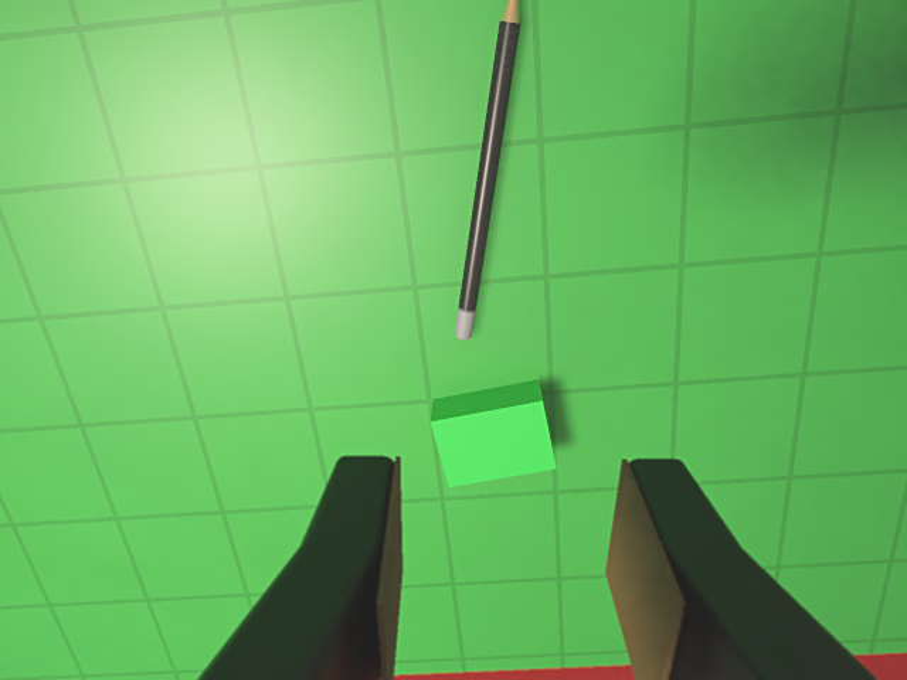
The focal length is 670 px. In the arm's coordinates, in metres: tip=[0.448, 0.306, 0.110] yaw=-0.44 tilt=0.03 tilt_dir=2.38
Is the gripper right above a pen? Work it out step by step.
Pen: pixel (488, 167)
Spot straight below the gripper: (487, 215)
Offset right in the image: about 0.000 m
Offset up in the image: about 0.020 m
Image right, in the arm's axes = (cos(yaw), sin(yaw)) = (cos(-0.44), sin(-0.44)) = (0.905, -0.426)
Image up, in the arm's axes = (-sin(yaw), cos(yaw)) = (0.426, 0.905)
Move = offset right * image right + offset up * image up = 0.000 * (0.905, -0.426) + 0.020 * (0.426, 0.905) = (0.009, 0.018) m
Goal = tip + move = (0.448, 0.306) + (0.009, 0.018) = (0.457, 0.324) m
Distance to move = sqrt(0.009^2 + 0.018^2) = 0.02012 m
Lined up (within 0.02 m)? 0.02012 >= 0.02, so no
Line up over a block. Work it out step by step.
Block: pixel (492, 434)
Spot straight below the gripper: (487, 215)
Offset right in the image: about 0.006 m
Offset up in the image: about -0.098 m
Image right, in the arm's axes = (cos(yaw), sin(yaw)) = (cos(-0.44), sin(-0.44)) = (0.905, -0.426)
Image up, in the arm's axes = (-sin(yaw), cos(yaw)) = (0.426, 0.905)
Move = offset right * image right + offset up * image up = 0.006 * (0.905, -0.426) + (-0.098) * (0.426, 0.905) = (-0.036, -0.091) m
Goal = tip + move = (0.448, 0.306) + (-0.036, -0.091) = (0.412, 0.215) m
Distance to move = sqrt((-0.036)^2 + (-0.091)^2) = 0.098 m
Lined up before the move (within 0.02 m)? 0.098 >= 0.02, so no
